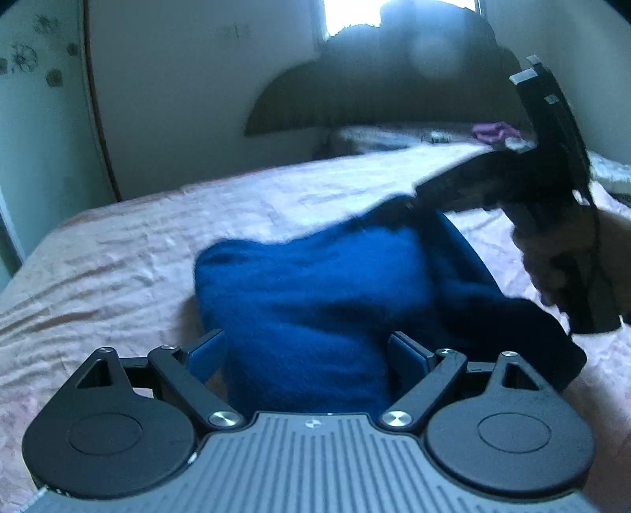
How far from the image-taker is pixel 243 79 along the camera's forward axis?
114.0 cm

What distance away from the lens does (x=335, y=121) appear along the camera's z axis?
4.298 feet

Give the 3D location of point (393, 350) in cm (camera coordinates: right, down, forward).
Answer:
(3.7, 4.0, 12.8)

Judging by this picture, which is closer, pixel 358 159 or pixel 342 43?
pixel 358 159

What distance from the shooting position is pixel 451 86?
126.2 cm

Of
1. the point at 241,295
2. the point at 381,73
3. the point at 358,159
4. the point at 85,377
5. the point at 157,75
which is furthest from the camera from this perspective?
the point at 381,73

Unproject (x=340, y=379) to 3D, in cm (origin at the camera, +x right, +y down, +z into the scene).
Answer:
(1.4, 5.8, 14.1)

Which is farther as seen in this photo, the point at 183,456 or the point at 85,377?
the point at 85,377

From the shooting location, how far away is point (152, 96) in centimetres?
107.8

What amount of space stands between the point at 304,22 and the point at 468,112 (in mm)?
1027

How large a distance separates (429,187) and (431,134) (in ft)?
3.246

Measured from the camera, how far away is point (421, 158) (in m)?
0.620

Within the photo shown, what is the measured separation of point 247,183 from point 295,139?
90.2 cm

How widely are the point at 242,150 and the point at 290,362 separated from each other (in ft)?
4.457

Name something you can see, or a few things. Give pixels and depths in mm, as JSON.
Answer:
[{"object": "bed", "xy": [118, 252], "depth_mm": 367}]

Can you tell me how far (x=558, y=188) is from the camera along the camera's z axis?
0.135 metres

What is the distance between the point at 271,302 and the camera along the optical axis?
0.182m

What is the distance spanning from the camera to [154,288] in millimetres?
287
